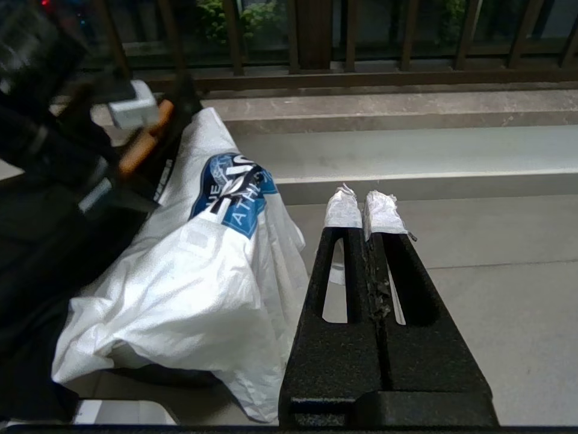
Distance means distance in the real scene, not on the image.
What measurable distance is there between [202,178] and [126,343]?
0.755 ft

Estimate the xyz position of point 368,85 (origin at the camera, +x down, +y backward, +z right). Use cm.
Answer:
(-29.9, -87.0, 18.0)

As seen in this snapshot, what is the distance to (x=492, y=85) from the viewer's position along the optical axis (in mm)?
849

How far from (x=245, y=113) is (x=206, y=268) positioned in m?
0.493

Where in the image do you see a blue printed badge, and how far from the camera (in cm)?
(244, 198), 48.5 cm

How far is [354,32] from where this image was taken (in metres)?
0.810

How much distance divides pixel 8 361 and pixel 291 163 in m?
0.668

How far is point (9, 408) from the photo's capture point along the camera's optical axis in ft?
1.476

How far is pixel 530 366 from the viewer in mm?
677

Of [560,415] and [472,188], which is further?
[472,188]

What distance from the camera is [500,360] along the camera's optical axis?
0.689 metres

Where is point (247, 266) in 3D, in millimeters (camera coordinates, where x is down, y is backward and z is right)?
(58, -472, -48)

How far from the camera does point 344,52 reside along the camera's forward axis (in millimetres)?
869

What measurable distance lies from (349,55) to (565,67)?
48.9cm

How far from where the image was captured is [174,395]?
690mm

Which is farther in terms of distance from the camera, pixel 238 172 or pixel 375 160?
pixel 375 160

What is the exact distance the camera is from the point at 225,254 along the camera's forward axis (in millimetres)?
478

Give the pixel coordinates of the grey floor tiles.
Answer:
(542, 314)

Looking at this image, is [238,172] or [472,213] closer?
[238,172]
